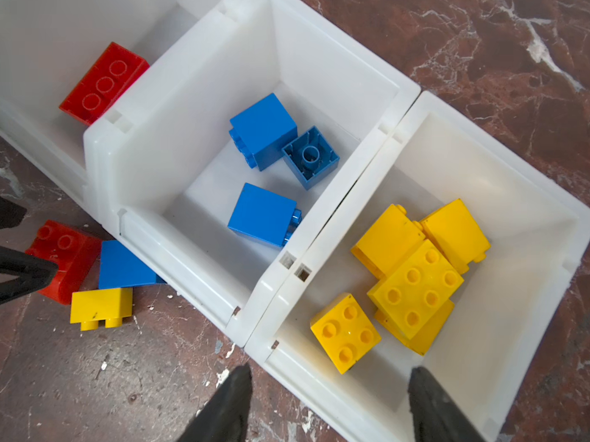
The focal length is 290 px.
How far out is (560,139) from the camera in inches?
9.26

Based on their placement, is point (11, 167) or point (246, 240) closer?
point (246, 240)

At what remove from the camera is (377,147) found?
15.8 centimetres

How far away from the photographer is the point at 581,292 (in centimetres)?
20.9

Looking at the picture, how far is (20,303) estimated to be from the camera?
9.09 inches

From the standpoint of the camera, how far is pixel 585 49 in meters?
0.252

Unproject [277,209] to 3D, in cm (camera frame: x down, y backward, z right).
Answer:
(-0.7, -20.0, -1.1)

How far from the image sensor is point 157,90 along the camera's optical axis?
17.1cm

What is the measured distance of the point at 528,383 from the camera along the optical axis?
0.652ft

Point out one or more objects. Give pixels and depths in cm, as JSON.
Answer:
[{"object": "yellow-filled container", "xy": [515, 295], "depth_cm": 15.4}]

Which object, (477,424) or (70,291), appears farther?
(70,291)

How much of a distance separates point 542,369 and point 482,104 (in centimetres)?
21.3

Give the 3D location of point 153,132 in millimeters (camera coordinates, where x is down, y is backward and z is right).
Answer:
(-49, -177, -81)

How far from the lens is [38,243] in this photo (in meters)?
0.219

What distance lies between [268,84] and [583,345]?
1.046ft

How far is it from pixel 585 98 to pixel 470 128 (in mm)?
202

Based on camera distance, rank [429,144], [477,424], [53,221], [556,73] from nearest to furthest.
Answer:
[477,424], [429,144], [53,221], [556,73]

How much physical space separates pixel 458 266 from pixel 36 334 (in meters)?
0.299
